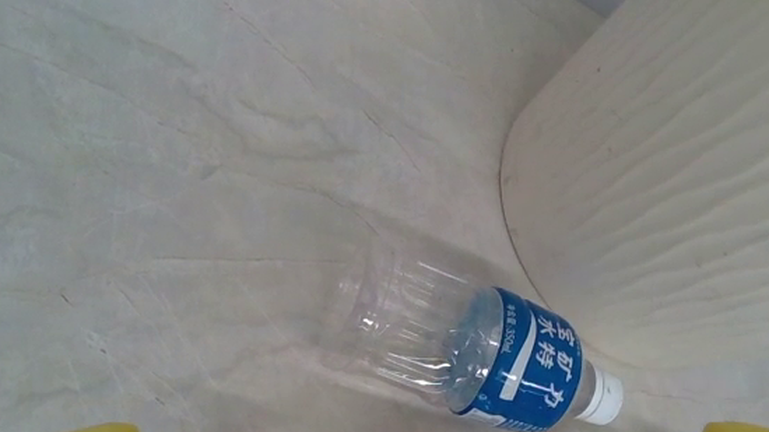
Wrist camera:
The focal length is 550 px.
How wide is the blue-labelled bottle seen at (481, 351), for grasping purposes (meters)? Roughly 0.063 meters
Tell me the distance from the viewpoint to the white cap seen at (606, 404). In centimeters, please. Roughly 28.7 centimeters
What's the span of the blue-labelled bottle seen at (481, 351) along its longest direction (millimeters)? Roughly 161 millimeters
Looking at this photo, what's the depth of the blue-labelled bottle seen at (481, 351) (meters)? Roughly 0.252 meters
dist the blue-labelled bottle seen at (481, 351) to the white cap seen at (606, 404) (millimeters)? Roughly 85 millimeters
